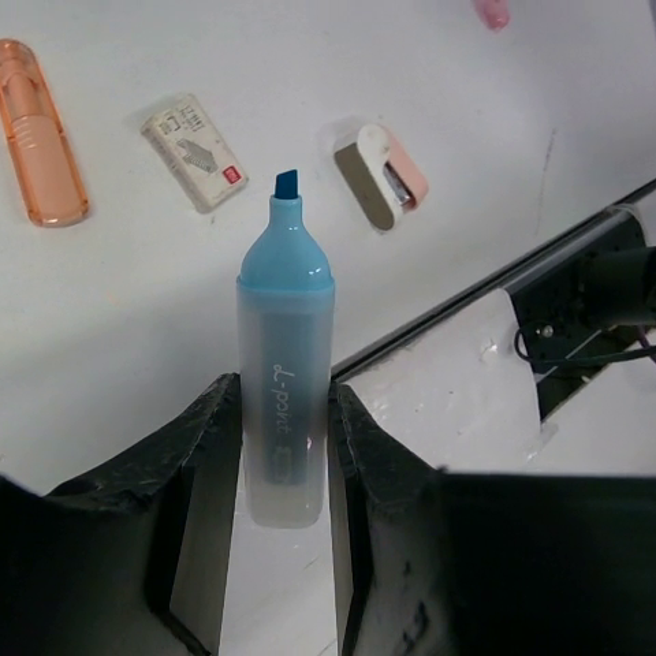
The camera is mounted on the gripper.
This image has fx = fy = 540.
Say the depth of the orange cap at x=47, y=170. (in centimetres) Estimated at 24.7 centimetres.
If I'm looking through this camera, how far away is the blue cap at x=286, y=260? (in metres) About 0.121 metres.
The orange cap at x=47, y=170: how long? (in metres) I make the orange cap at x=47, y=170 about 0.088 metres.
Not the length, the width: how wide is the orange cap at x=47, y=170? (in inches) I'd estimate 1.0 inches.
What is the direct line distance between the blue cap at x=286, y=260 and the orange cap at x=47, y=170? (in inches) They're about 7.1 inches apart.
